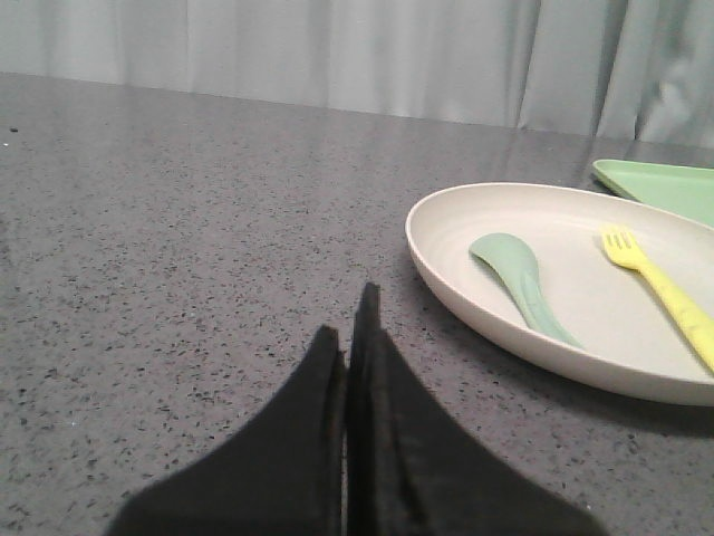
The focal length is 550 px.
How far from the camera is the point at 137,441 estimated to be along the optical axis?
19.4cm

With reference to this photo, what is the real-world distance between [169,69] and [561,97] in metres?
0.515

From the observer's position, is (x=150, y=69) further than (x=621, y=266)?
Yes

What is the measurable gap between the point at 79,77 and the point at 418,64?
44.1 cm

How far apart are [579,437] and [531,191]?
0.753ft

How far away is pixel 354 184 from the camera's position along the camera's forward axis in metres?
0.469

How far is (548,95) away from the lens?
728mm

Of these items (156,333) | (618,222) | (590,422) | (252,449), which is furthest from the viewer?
(618,222)

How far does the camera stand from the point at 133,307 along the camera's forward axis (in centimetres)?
26.7

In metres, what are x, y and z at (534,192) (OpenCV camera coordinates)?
(0.133, -0.038, 0.414)

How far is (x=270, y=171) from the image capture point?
47.4 centimetres

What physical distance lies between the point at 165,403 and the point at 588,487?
0.159 m

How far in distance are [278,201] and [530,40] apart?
1.516 feet

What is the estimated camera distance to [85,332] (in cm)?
24.7

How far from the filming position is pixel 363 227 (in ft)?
1.274

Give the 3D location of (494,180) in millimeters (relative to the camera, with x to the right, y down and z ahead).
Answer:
(131, -60, 526)

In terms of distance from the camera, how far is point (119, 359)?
23.3cm

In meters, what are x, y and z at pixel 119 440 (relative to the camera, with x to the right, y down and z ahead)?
(-0.084, 0.069, 0.194)

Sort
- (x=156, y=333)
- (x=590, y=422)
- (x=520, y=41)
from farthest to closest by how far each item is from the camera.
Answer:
(x=520, y=41) > (x=156, y=333) > (x=590, y=422)

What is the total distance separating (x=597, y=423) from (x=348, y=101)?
581 mm

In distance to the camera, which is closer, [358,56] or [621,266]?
[621,266]

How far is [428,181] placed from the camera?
50.0 centimetres

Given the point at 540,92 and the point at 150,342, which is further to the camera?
the point at 540,92
